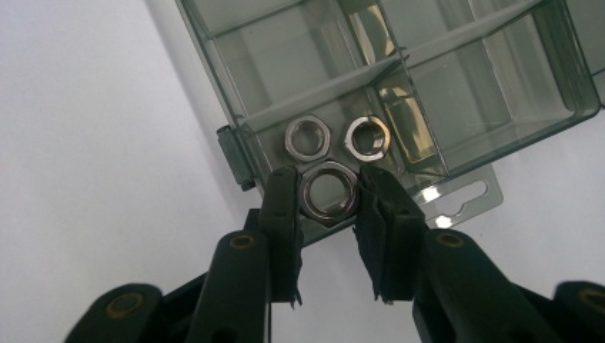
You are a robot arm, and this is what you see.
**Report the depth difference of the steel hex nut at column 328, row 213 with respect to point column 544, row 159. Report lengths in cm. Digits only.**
-7.0

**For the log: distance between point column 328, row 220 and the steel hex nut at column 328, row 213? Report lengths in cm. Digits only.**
0.3

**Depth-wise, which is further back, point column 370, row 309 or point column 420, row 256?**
point column 370, row 309

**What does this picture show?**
A black gripper is closing around a metal nut at a clear compartmented plastic box that holds more nuts, on a white surface.

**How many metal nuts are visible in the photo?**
Three nuts

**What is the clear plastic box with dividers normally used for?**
It is used for storing and sorting small parts.

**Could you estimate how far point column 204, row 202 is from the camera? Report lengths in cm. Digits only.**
14.8

